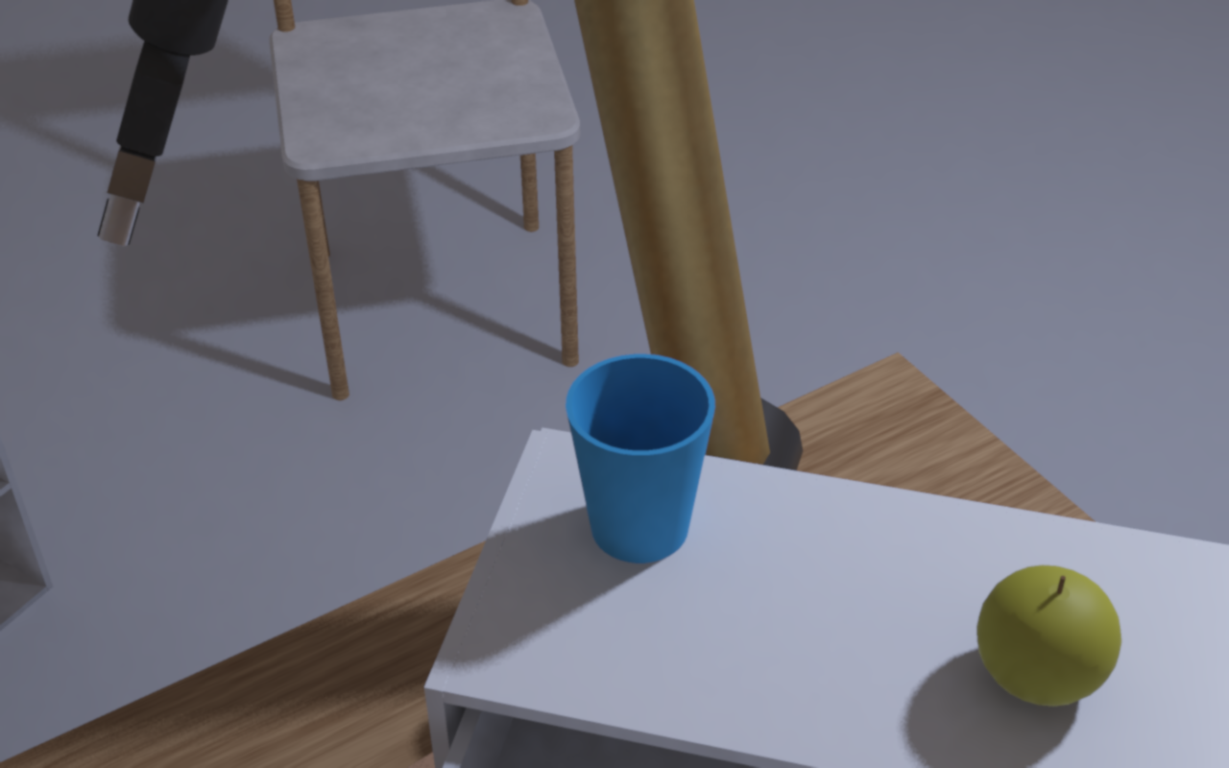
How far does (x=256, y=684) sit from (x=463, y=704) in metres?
0.633

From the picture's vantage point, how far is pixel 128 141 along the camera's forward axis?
125.1cm

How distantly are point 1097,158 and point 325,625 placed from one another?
86.95 inches

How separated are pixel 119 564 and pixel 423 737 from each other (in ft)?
4.054

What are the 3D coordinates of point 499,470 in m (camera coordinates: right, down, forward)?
(-0.177, 0.134, 2.587)

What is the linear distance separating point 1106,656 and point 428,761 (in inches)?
25.18

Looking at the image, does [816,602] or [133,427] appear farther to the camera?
[133,427]

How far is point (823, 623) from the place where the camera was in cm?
83.8

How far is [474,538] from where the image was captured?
2.483 meters

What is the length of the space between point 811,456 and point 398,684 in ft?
1.491

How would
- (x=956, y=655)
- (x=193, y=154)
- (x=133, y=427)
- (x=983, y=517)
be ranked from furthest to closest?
1. (x=193, y=154)
2. (x=133, y=427)
3. (x=983, y=517)
4. (x=956, y=655)

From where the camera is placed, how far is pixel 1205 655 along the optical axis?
82.1cm

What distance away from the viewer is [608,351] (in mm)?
2794

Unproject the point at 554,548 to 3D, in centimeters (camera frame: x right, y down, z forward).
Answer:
(-3.1, 8.6, 87.7)

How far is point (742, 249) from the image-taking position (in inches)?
118.09

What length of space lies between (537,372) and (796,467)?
55.47 inches

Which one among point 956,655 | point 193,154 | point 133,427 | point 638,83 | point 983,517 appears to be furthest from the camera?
point 193,154

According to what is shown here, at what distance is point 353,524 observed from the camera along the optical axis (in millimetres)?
2505

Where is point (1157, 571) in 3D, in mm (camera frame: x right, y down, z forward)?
(280, 97, 862)

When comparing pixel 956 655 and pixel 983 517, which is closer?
pixel 956 655

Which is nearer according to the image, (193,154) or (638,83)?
(638,83)

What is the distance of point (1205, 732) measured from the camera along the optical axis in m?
0.787

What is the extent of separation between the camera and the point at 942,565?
34.09 inches
